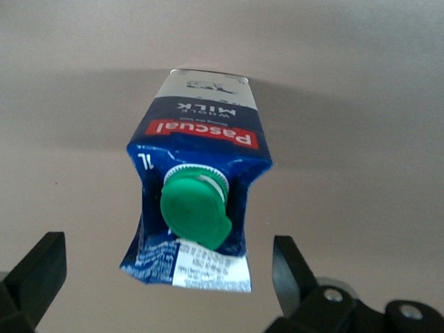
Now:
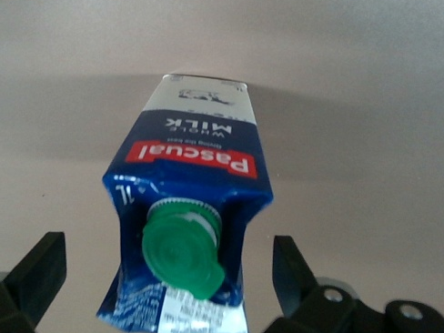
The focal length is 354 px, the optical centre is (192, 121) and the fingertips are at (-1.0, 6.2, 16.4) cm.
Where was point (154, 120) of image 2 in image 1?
[166, 104]
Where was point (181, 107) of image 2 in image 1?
[190, 95]
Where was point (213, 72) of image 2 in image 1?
[217, 67]
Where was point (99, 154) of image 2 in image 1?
[111, 143]
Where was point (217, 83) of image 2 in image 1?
[221, 76]
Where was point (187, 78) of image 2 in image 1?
[194, 72]
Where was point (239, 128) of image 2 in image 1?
[242, 112]
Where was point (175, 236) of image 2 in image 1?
[189, 195]
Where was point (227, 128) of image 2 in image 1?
[231, 111]
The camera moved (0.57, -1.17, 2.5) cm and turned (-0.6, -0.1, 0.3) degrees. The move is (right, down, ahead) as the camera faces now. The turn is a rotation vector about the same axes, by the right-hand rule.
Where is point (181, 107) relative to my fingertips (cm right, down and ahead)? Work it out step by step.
Same point in image 1: (190, 95)
Lens distortion: small
With the camera's turn undone = (190, 95) rotated by (0.6, 0.1, -0.3) degrees = (190, 91)
Parallax in y = 91 - 107 = -16 px
Pixels from centre = 91 - 121 = -30 px
Depth = (focal length * move down - pixels from centre * move ahead) / parallax = (354 * (-1.17) - (-30) * 2.5) / (-16) = (-414.18 - (-75)) / (-16) = -339.18 / (-16) = 21.2 cm
Right of the camera = (x - centre x) * depth / focal length = (181 - 192) * 21.2 / 354 = -0.7 cm
Down from the camera = (y - centre y) * depth / focal length = (107 - 121) * 21.2 / 354 = -0.8 cm
From the fingertips = (right, down, depth) - fingertips = (-0.7, -0.8, 21.2) - (-1.0, 6.2, 16.4) = (0.3, -7.0, 4.8) cm
Between the fingers? no
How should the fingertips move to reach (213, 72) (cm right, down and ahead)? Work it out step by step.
Same point in image 1: (217, 67)
Lens distortion: small
With the camera's turn undone = (217, 67) rotated by (0.6, 0.1, -0.3) degrees = (217, 63)
Parallax in y = 63 - 72 = -9 px, too small to triangulate
Depth ≈ 31.3 cm
Right of the camera = (x - centre x) * depth / focal length = (213 - 192) * 31.3 / 354 = 1.9 cm
Down from the camera = (y - centre y) * depth / focal length = (72 - 121) * 31.3 / 354 = -4.3 cm
From the fingertips = (right, down, depth) - fingertips = (1.9, -4.3, 31.3) - (-1.0, 6.2, 16.4) = (2.9, -10.5, 14.9) cm
Between the fingers? no
